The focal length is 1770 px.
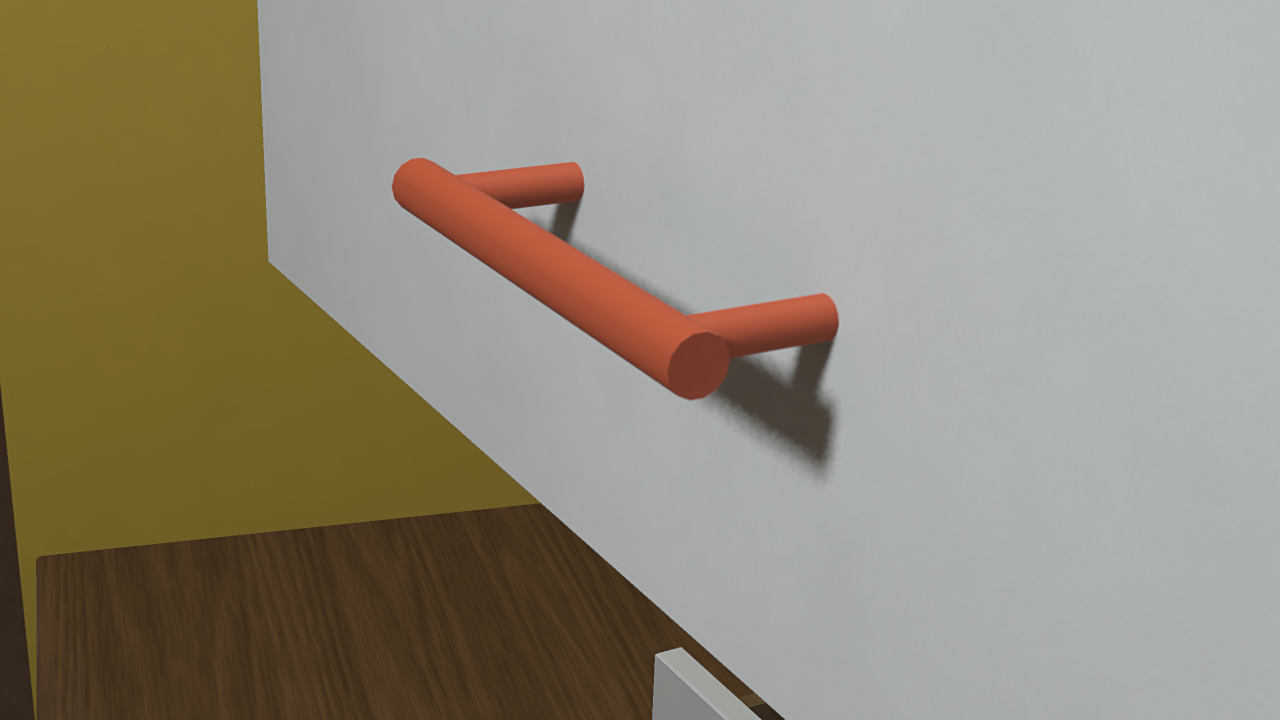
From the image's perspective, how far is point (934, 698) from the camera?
10.90 inches

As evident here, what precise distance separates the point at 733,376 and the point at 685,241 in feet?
0.09

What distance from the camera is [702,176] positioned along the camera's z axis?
314 mm

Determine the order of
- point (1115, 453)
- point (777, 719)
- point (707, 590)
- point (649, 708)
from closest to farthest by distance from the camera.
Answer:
point (1115, 453)
point (707, 590)
point (777, 719)
point (649, 708)

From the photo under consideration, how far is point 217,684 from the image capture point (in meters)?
0.95

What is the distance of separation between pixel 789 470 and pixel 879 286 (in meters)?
0.04

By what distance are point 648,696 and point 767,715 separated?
0.25 meters

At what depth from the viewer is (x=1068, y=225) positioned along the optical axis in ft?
0.77

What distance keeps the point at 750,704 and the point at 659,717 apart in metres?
0.04

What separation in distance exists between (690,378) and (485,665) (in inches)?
28.94

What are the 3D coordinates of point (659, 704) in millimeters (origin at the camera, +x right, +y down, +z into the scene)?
(7, 133, 682)

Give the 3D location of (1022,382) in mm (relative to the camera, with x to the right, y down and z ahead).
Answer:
(53, 3, 247)

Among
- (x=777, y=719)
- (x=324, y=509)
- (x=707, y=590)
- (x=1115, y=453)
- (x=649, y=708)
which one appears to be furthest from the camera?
(x=324, y=509)

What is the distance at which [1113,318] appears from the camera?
23.0 centimetres

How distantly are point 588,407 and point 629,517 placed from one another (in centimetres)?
2.5

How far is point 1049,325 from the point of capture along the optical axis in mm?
241

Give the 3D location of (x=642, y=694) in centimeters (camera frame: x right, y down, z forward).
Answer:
(0.1, 18.0, 95.4)

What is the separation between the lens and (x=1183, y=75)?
8.39 inches

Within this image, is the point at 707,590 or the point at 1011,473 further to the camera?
the point at 707,590

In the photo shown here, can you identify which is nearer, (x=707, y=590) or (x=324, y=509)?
(x=707, y=590)

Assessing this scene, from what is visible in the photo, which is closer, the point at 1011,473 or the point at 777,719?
the point at 1011,473

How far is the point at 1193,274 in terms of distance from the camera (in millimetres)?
217

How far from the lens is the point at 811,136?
283 millimetres
